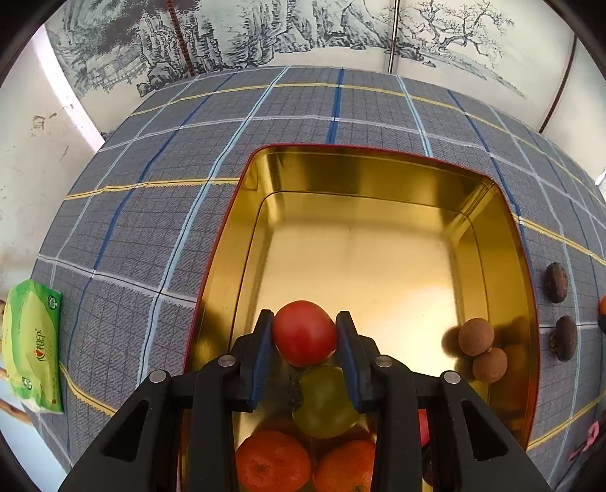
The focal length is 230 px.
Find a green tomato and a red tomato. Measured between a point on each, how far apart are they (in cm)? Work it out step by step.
Green tomato: at (326, 405), depth ≈ 8.6 cm
Red tomato: at (304, 333), depth ≈ 9.7 cm
Difference in the image plane ≈ 3.3 cm
Depth difference = 9.7 - 8.6 = 1.1 cm
Straight-line distance = √(difference in the image plane² + depth difference²) = √(3.3² + 1.1²) = 3.5 cm
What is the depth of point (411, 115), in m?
0.237
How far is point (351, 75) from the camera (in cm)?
30.1
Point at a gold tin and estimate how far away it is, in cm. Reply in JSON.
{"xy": [379, 170], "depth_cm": 14.5}
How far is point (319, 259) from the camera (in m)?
0.153
